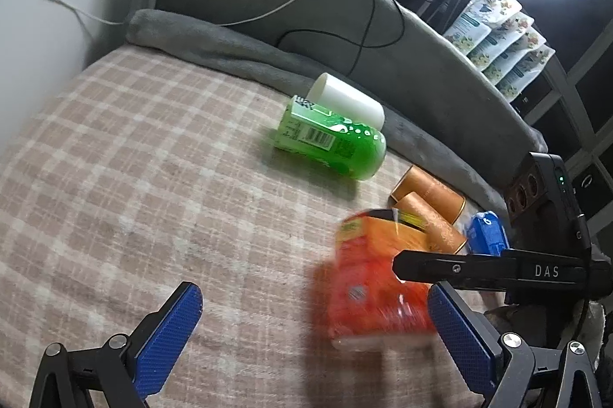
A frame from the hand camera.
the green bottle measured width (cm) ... 5.6
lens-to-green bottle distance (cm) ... 28.3
